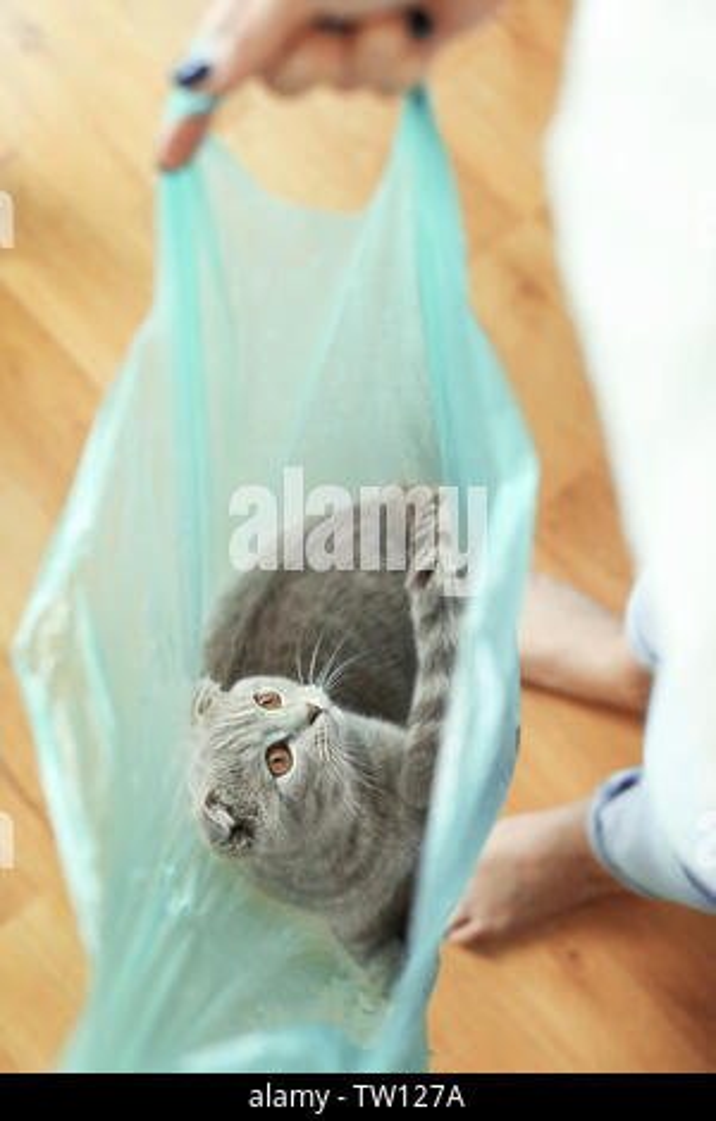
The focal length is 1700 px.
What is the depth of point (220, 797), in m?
0.852
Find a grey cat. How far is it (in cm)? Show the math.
Position in the image: (330, 731)
Edges: (306, 907), (354, 511)
Apparent span = √((354 - 306)² + (907 - 511)²) = 399 px
Real span ≈ 21.2 cm
Distance from the camera = focal length × real span / apparent span = 1700 × 21.2 / 399 = 90.3 cm
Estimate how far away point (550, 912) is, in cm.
109.3
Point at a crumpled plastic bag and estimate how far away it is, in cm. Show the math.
Position in the image: (161, 564)
Edges: (189, 1064), (418, 91)
Apparent span = √((418 - 189)² + (1064 - 91)²) = 1000 px
Real span ≈ 49.9 cm
Distance from the camera = focal length × real span / apparent span = 1700 × 49.9 / 1000 = 84.8 cm
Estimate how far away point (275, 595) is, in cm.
94.0
